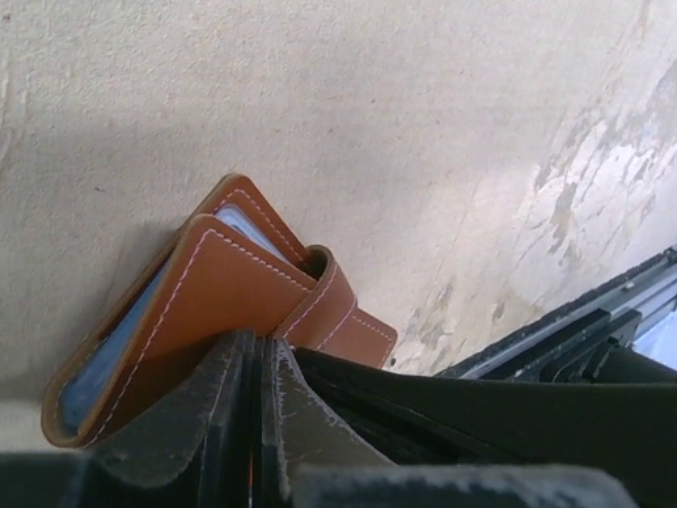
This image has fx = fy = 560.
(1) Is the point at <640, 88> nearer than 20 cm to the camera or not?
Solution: no
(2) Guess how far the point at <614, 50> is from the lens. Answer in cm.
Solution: 31
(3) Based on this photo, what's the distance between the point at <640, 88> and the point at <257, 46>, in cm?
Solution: 30
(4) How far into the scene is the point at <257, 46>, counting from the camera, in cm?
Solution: 14
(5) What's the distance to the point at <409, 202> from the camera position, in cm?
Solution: 22
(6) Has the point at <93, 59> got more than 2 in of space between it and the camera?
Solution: yes
